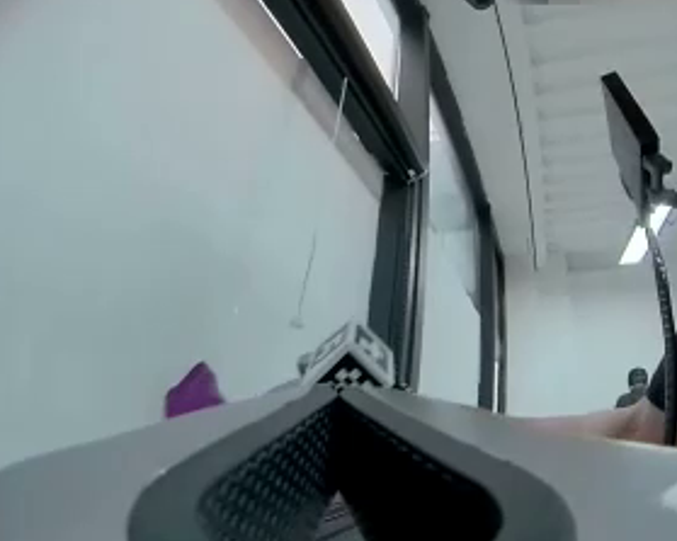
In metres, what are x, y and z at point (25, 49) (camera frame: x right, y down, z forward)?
(-0.278, -0.184, 0.225)

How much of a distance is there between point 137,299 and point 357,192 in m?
0.563

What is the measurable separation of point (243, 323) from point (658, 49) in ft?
8.079

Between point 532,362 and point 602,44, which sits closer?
point 602,44

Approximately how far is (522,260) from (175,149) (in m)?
4.142

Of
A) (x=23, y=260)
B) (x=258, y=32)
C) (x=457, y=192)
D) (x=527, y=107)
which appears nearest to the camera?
(x=23, y=260)

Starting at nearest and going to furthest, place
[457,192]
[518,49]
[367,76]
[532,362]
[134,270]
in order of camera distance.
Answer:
[134,270], [367,76], [518,49], [457,192], [532,362]

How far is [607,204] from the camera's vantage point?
2.863 metres

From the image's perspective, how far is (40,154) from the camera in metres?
0.253

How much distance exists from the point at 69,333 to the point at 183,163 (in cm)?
22.3

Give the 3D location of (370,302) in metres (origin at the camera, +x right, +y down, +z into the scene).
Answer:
(0.072, 0.073, 0.840)

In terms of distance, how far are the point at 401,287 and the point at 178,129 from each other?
0.589 metres

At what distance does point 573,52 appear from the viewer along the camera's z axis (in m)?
1.580

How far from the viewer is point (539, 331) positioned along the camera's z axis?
11.760 feet

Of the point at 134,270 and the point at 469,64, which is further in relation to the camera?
the point at 469,64

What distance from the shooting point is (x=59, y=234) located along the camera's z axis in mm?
274

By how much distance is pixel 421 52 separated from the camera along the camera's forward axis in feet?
3.879

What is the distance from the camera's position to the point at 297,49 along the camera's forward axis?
0.597m

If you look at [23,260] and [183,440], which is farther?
[23,260]

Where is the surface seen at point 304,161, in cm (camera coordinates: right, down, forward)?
(-6.0, -19.2, 62.4)

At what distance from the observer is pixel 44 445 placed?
0.828ft

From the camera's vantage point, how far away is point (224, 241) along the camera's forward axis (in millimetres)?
458

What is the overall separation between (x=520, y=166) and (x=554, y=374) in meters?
2.283
